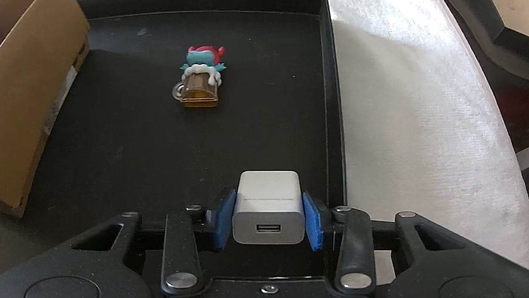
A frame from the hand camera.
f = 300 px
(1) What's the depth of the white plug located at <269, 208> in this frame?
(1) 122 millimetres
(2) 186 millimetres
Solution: 1
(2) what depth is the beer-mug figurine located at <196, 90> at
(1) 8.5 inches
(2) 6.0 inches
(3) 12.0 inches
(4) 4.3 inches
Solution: 1
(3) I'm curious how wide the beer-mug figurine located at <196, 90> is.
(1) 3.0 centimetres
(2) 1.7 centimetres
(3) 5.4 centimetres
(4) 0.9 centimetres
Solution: 1
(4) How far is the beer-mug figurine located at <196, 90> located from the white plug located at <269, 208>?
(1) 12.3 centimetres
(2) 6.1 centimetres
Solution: 1
